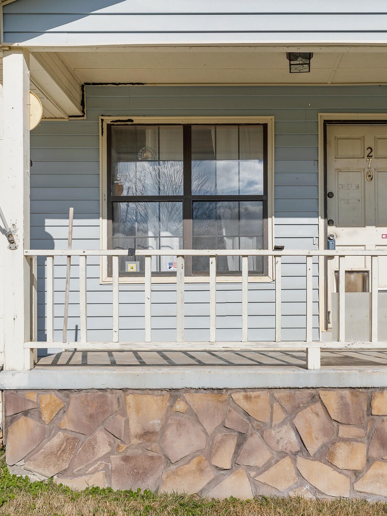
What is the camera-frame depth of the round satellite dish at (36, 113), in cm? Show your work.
Edge pixels: (32, 92), (32, 129)
Actual size across the line of sight ≈ 25.8 cm
Size in the image = 129 − 92 = 37 px
Focal length ≈ 540 px
Depth = focal length × actual size / size in the image = 540 × 25.8 / 37 = 376.5 cm
